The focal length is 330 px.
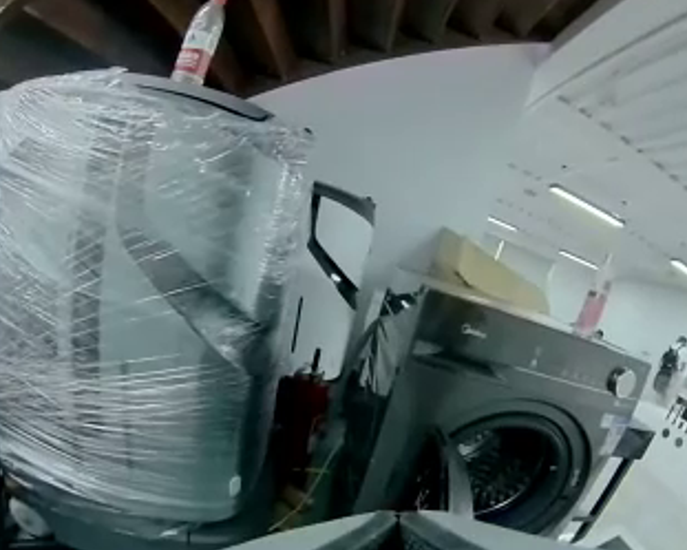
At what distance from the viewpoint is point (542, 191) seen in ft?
13.660

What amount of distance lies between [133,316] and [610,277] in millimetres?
1013

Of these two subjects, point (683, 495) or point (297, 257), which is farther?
point (683, 495)

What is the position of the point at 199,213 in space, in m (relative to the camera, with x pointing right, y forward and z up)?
(-0.236, 0.551, 0.106)

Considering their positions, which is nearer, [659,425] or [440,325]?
[440,325]

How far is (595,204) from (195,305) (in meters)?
4.881

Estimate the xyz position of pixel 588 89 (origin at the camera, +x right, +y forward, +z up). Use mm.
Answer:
(1788, 2091, 1537)

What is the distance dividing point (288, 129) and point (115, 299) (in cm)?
41.2

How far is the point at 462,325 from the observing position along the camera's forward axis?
55.9 centimetres

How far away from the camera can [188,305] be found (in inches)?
21.82

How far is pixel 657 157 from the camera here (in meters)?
2.306

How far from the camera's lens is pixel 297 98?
1.830 metres

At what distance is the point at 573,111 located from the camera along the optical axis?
7.990ft

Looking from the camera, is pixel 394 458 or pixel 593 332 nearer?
pixel 394 458

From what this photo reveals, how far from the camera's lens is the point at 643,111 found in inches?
75.46

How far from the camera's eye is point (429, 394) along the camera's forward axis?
1.860 feet

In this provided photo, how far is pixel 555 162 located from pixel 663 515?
3.831 meters

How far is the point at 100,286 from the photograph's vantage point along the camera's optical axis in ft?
1.692

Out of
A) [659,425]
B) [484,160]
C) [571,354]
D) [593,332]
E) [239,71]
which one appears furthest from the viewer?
[659,425]

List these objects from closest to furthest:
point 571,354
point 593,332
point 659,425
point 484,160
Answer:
1. point 571,354
2. point 593,332
3. point 484,160
4. point 659,425

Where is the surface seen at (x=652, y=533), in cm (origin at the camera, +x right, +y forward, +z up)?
(221.5, 130.5, -177.6)

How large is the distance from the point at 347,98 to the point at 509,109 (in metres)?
0.974

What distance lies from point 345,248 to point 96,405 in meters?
1.099
